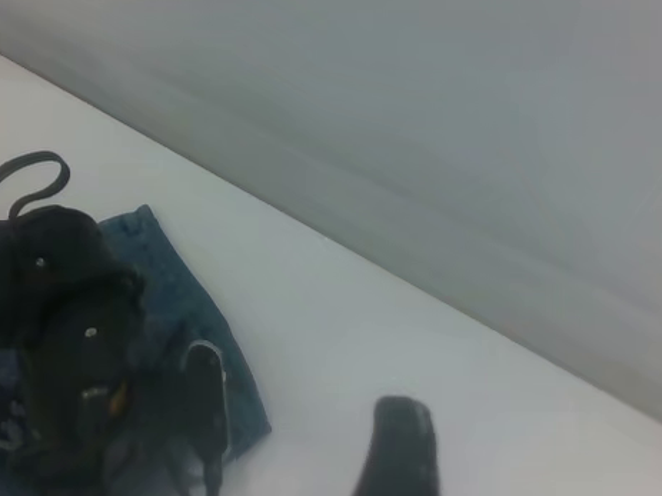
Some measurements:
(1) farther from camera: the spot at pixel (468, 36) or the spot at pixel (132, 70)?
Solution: My answer is the spot at pixel (132, 70).
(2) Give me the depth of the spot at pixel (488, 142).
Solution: The spot at pixel (488, 142) sits about 28.2 inches away.
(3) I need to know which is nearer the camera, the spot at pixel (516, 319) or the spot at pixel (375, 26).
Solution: The spot at pixel (375, 26) is nearer.
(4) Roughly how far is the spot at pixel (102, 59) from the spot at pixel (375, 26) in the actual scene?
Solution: Close to 14.8 inches.
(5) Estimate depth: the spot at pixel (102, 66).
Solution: 37.3 inches.
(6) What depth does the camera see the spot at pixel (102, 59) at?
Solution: That's 36.9 inches.
